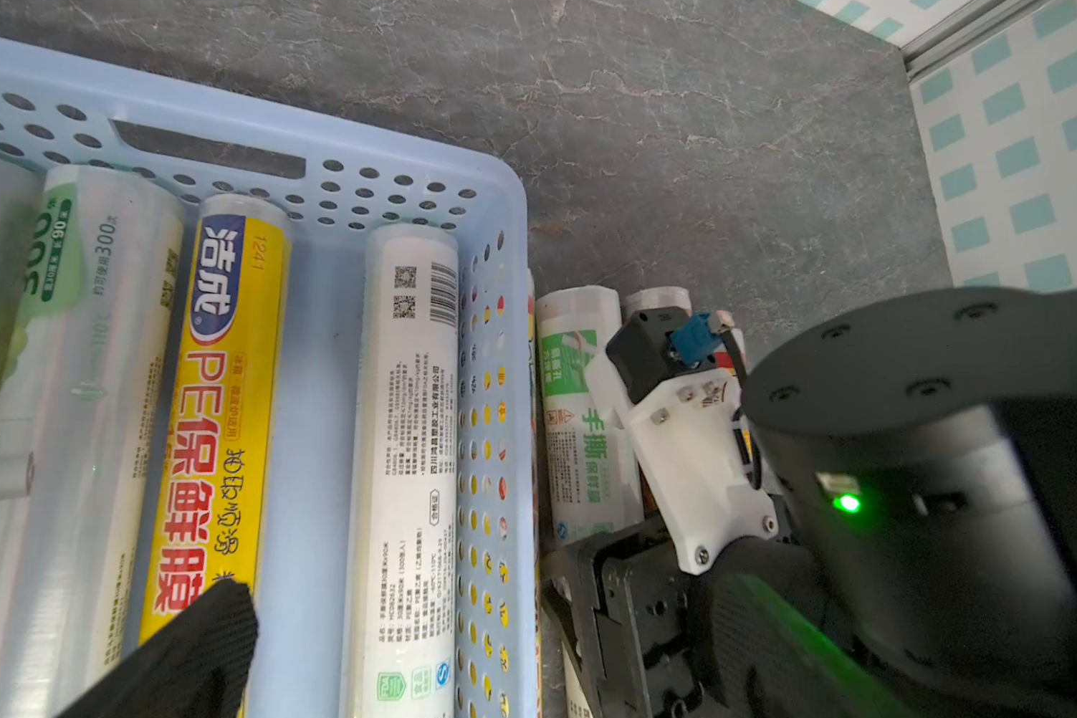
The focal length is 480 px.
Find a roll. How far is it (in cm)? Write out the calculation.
Location: (401, 570)
Edges: (353, 502), (454, 503)
Apparent span = √((454 - 353)² + (503 - 502)²) = 101 px
True span ≈ 4.4 cm
Depth = focal length · true span / apparent span = 480 · 4.4 / 101 = 20.9 cm
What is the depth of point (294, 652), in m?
0.22
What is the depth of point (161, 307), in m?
0.20
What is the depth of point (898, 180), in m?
0.49
